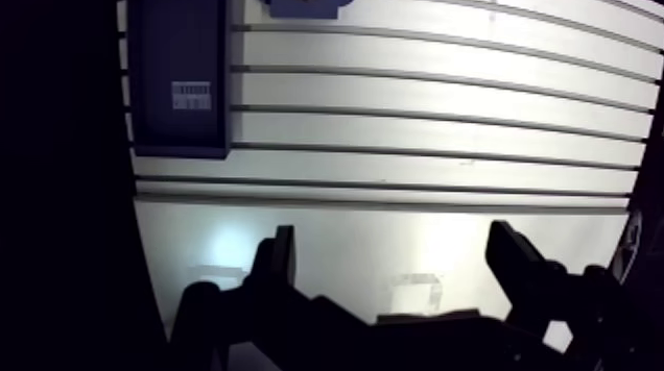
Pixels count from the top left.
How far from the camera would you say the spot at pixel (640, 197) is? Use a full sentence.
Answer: The depth of the spot at pixel (640, 197) is 55 cm.
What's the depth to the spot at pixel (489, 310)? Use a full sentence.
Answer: In this image, the depth of the spot at pixel (489, 310) is roughly 63 cm.
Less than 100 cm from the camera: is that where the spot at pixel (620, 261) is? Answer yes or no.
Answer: yes
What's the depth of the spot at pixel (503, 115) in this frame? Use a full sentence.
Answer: The spot at pixel (503, 115) is at a depth of 49 cm.
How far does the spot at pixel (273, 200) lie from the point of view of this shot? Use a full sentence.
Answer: The picture puts the spot at pixel (273, 200) at a depth of 54 cm.
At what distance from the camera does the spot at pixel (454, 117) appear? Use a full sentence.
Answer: Relative to the camera, the spot at pixel (454, 117) sits at a depth of 50 cm.
